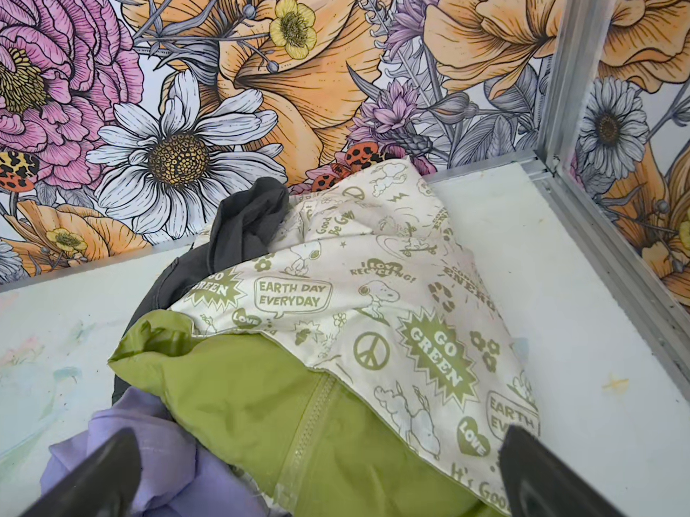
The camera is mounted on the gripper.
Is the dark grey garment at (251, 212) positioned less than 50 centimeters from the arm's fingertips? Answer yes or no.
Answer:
Yes.
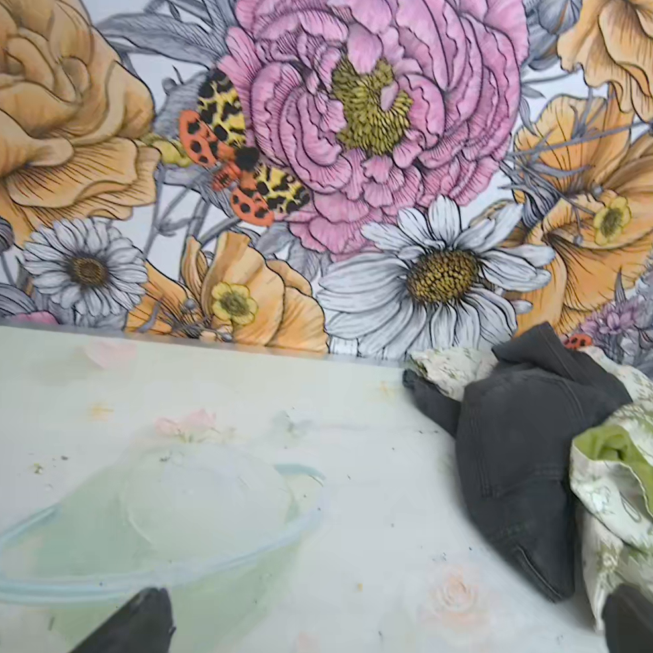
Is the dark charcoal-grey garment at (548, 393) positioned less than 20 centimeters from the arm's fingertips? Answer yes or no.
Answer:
No.
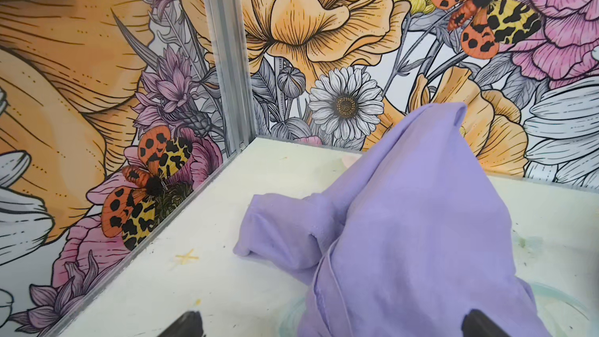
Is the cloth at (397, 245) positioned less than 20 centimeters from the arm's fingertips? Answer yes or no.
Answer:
Yes.
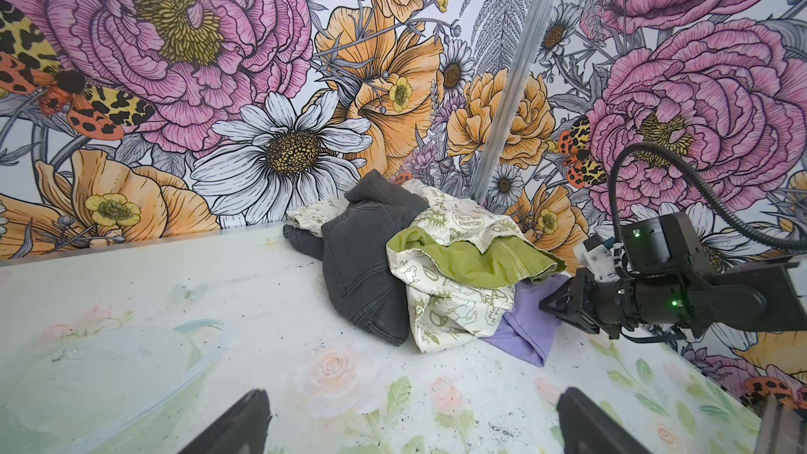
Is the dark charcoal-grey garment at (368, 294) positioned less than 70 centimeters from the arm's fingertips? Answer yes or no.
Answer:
Yes.
